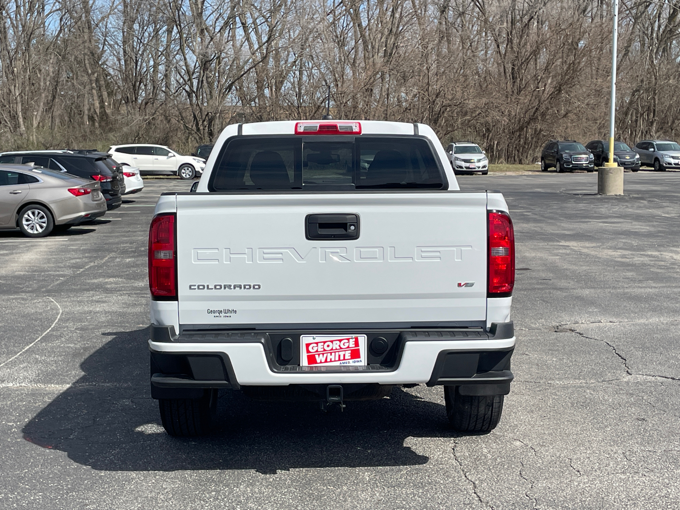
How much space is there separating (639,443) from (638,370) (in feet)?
5.88

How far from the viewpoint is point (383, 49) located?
49.9m

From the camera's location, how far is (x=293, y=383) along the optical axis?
14.0 feet

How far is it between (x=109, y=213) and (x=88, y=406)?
670 inches

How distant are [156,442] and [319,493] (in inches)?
51.9

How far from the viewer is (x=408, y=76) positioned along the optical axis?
48.8 meters

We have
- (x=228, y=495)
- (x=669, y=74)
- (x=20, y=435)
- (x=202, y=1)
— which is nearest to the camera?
(x=228, y=495)

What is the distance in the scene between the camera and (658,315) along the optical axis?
869cm

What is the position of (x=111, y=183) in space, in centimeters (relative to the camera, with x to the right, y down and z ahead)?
(-593, -186, 2075)

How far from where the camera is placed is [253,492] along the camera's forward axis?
4.21 meters

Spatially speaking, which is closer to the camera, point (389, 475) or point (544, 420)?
point (389, 475)

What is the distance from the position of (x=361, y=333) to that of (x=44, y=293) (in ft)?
23.7

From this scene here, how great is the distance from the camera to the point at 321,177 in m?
5.84

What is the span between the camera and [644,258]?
13.0 meters

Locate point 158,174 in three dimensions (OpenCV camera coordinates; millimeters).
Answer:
(-8761, -3893, 38656)

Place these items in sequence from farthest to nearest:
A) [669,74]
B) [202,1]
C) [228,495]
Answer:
1. [669,74]
2. [202,1]
3. [228,495]

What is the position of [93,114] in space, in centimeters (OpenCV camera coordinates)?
(-1656, -942, 5378)

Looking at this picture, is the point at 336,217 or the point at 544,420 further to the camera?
the point at 544,420

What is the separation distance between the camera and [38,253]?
563 inches

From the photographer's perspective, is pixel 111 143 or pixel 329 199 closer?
pixel 329 199

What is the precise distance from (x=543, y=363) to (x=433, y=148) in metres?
2.34

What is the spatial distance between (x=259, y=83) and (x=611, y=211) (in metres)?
31.0

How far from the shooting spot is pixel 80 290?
10516mm
